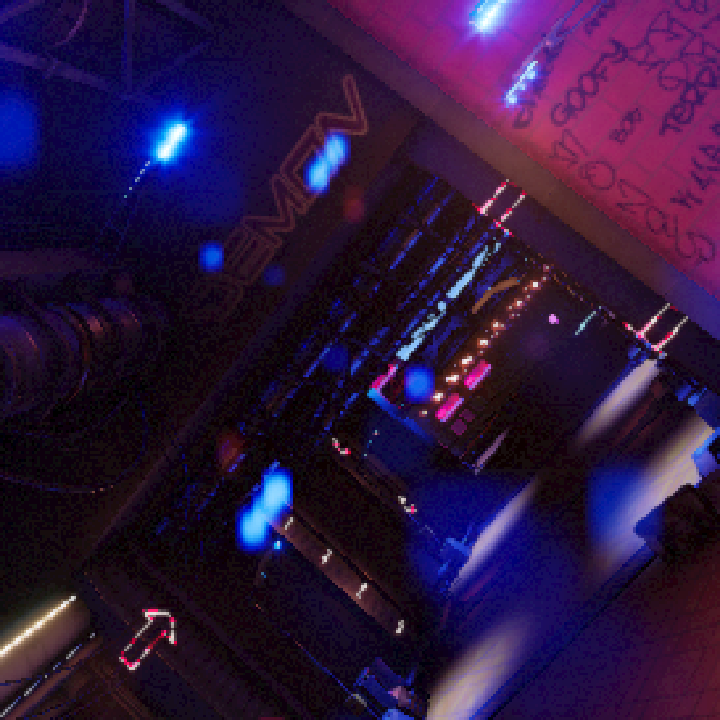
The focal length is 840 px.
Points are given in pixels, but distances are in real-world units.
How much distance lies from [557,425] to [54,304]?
2901 cm

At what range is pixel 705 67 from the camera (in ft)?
45.1

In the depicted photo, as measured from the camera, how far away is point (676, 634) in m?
14.9

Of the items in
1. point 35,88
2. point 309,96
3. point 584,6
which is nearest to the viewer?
point 584,6

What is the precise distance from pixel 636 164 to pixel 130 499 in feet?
42.5

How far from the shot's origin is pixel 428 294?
74.5 ft

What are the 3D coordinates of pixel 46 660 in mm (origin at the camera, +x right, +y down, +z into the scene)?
(-6952, 6524, 18490)

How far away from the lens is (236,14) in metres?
17.4

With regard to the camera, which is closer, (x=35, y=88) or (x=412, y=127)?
(x=412, y=127)

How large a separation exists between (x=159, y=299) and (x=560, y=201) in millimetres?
8920

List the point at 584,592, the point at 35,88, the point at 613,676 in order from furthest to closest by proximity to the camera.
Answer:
the point at 584,592, the point at 35,88, the point at 613,676

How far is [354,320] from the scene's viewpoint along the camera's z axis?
21782mm

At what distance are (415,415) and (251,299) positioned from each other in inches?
2047

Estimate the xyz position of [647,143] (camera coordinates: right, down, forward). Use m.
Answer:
(4.68, -3.63, 14.11)

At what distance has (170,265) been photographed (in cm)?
1839

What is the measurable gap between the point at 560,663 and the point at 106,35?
15.4 meters

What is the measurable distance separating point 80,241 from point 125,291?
8.90ft

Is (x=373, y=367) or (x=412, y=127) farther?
(x=373, y=367)

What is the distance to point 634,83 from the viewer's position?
14008mm

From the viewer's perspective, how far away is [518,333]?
66677 millimetres

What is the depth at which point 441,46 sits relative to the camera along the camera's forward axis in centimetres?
1455

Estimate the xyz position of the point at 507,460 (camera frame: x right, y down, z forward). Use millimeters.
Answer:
(7516, 5029, 45167)

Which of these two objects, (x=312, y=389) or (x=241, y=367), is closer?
(x=241, y=367)
